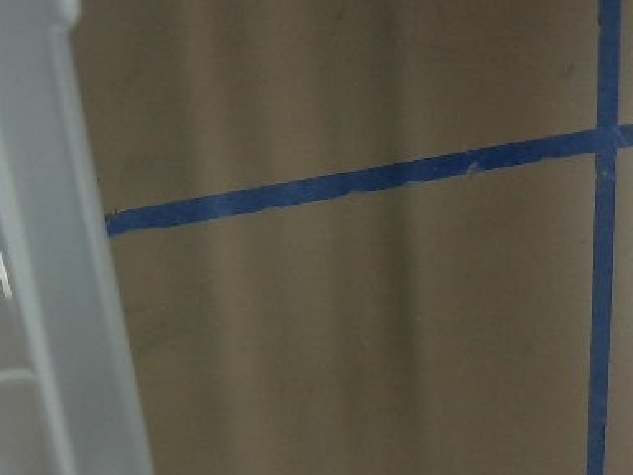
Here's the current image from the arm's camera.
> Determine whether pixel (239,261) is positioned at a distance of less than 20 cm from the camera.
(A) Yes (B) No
B
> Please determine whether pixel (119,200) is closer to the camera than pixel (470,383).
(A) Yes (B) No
A
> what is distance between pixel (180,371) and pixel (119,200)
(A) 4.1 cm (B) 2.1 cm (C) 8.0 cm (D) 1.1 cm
C
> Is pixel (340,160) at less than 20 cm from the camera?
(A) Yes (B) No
B
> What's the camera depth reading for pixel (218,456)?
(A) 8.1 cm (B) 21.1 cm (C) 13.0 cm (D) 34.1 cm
D
